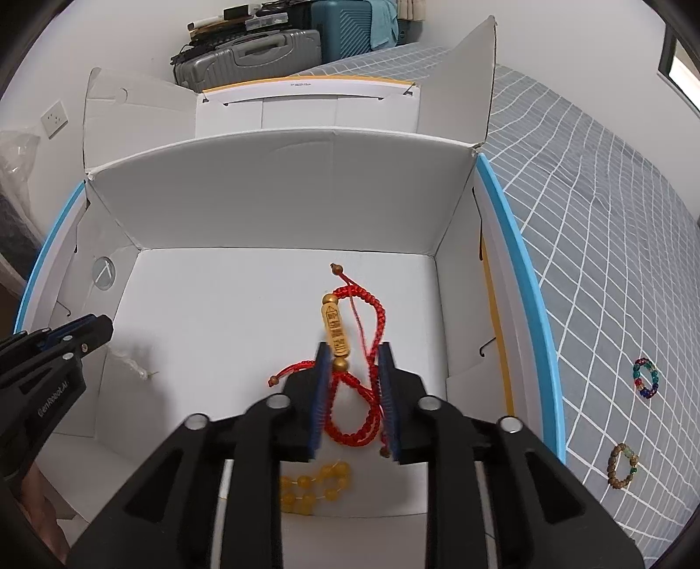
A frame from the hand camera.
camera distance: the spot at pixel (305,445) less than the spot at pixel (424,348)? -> Yes
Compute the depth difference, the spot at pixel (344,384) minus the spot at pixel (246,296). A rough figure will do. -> -0.03 m
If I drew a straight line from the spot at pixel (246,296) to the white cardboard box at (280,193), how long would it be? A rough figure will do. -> 0.09 m
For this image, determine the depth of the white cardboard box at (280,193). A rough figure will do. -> 0.19 m
